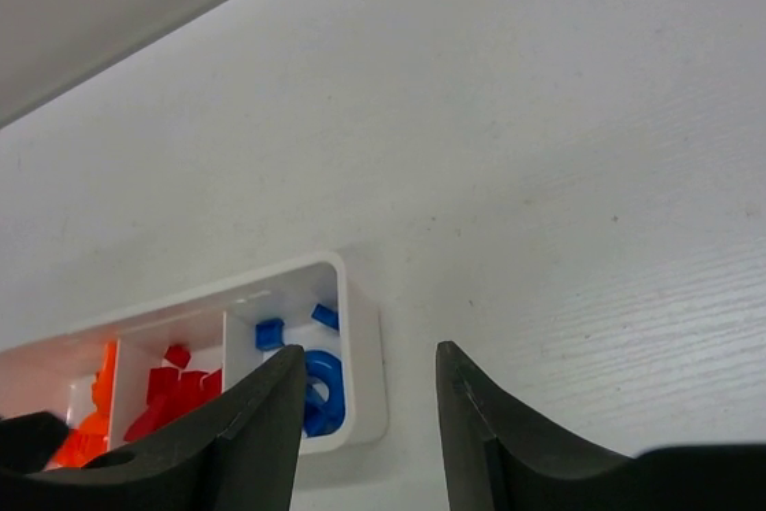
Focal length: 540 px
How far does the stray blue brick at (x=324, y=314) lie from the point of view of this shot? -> roughly 0.316 m
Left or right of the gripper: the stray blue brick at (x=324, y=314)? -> left
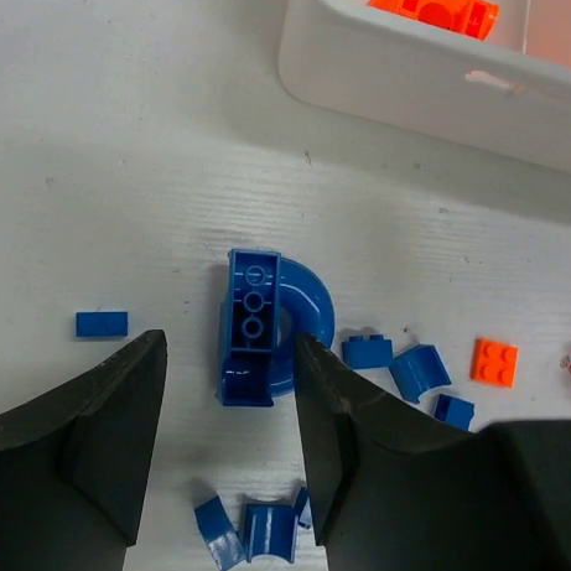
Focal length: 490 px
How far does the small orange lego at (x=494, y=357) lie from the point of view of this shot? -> roughly 0.184 m
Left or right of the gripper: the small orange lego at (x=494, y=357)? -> right
